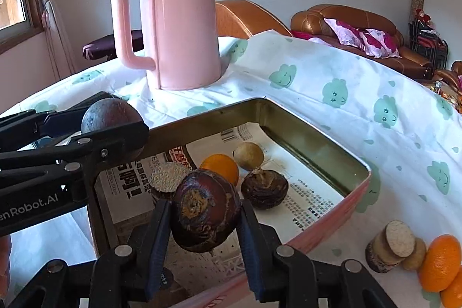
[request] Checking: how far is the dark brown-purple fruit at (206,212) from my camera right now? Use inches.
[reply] 3.9 in, roughly.
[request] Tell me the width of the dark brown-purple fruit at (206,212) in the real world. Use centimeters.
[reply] Looks like 3.2 cm.
